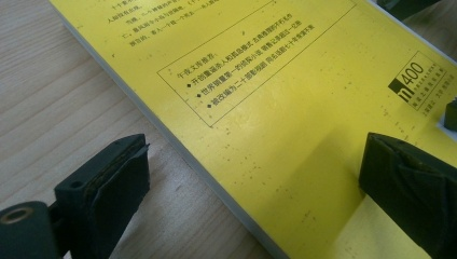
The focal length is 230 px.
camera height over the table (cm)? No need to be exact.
11
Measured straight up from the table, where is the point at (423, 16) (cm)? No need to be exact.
0
